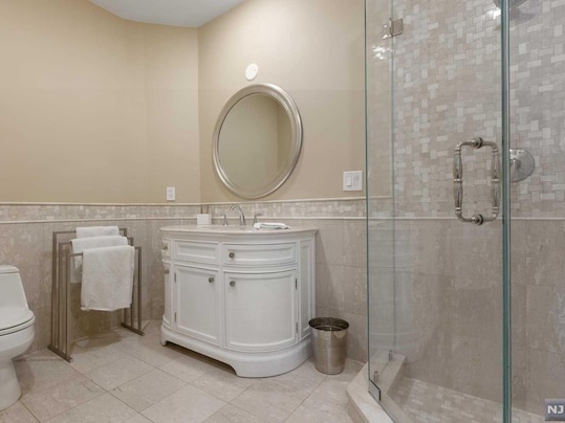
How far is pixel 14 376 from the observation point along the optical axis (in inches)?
55.6

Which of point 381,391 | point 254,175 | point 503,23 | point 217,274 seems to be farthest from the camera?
point 254,175

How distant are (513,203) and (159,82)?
2.60 m

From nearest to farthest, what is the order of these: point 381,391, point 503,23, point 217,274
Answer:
1. point 503,23
2. point 381,391
3. point 217,274

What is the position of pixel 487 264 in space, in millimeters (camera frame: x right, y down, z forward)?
(897, 233, 1402)

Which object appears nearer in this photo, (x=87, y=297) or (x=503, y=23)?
(x=503, y=23)

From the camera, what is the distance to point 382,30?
170 cm

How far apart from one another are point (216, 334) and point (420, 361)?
1.07 metres

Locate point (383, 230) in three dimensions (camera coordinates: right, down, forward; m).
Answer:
(0.51, 0.10, 1.60)

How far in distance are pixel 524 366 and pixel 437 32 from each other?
1.57 m

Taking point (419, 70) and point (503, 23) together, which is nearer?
point (503, 23)

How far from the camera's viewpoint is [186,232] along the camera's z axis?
6.11 ft

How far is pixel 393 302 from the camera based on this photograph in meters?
1.59

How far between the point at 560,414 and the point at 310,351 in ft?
3.69

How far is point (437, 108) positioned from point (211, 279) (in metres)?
1.48

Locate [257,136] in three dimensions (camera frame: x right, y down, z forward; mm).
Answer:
(-201, -577, 2329)

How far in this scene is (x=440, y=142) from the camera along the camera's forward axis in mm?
1513

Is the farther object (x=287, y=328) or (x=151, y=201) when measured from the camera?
(x=151, y=201)

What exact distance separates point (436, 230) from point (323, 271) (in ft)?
2.46

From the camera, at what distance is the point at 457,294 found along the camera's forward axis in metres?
1.47

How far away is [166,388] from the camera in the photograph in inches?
60.9

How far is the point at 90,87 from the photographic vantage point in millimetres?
2209

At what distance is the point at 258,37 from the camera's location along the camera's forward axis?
2312mm
